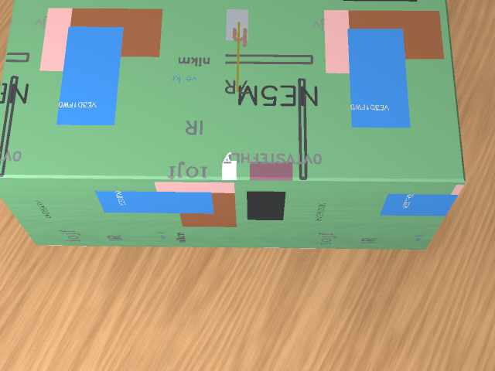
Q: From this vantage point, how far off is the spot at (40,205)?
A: Around 11.3 in.
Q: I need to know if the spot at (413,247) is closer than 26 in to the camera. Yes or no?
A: Yes.
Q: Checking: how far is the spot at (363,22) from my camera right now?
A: Around 11.3 in.
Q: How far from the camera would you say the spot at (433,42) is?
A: Around 11.1 in.
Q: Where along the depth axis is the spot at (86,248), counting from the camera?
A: Around 12.8 in.
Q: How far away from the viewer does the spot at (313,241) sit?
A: Around 12.5 in.
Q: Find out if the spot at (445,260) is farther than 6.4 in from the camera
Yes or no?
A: Yes.
